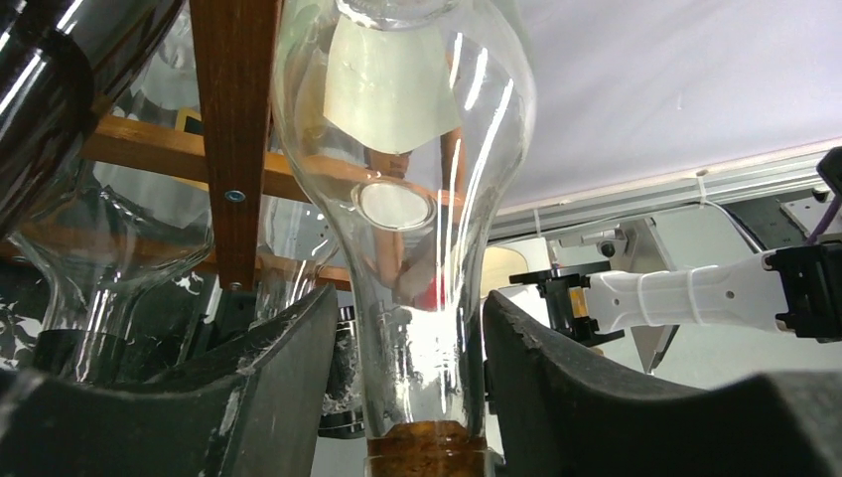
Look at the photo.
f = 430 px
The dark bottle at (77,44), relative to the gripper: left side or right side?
Left.

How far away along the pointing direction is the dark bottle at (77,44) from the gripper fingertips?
Approximately 1.5 inches.

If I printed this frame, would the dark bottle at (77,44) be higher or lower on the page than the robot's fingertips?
Higher.

